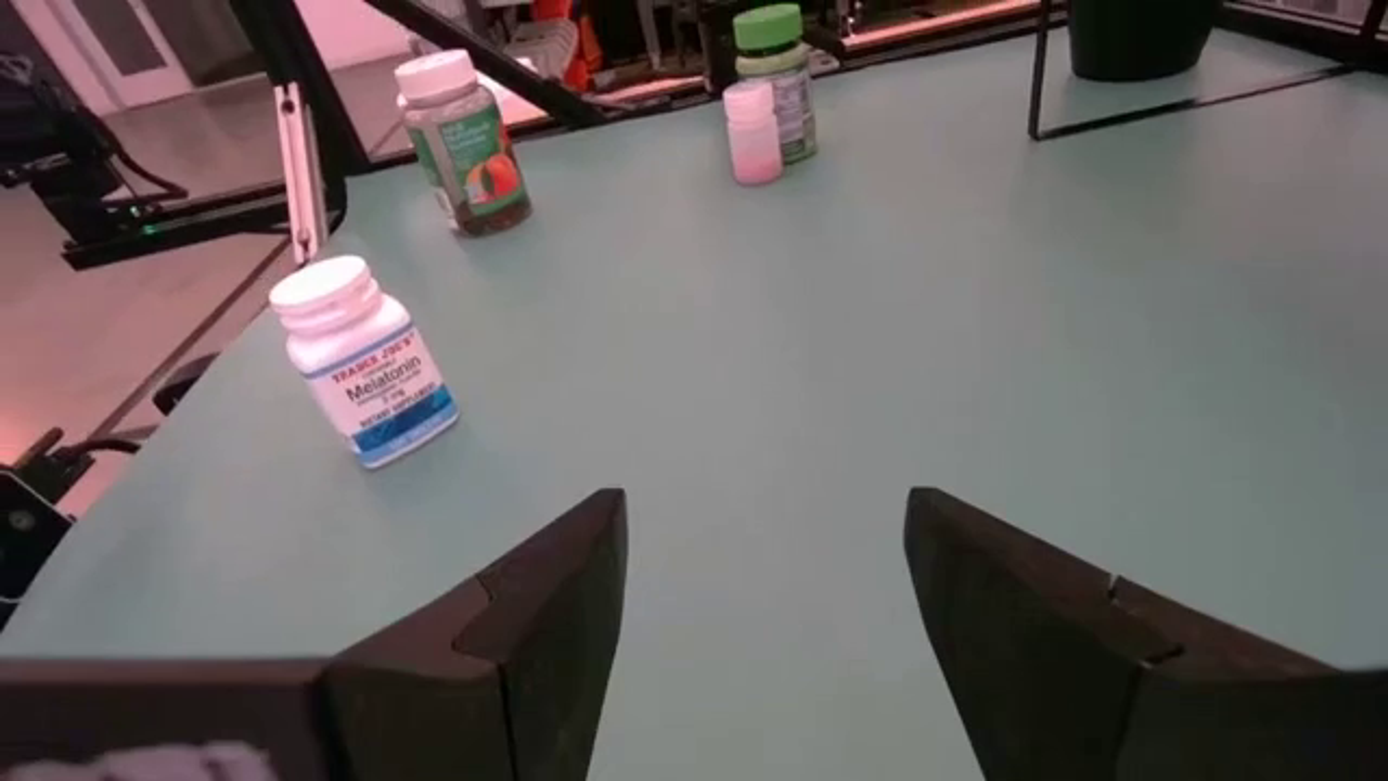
Give me the width of the small white bottle at (x=358, y=354), please. Measure in centimetres. Return JSON. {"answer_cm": 4.9}
Next, the distance between the small white bottle at (x=358, y=354) and the blue label at (x=382, y=441). Measure in centimetres. Return JSON. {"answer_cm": 4.2}
How long is the small white bottle at (x=358, y=354)? Measure in centimetres. Return JSON. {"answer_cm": 8.8}
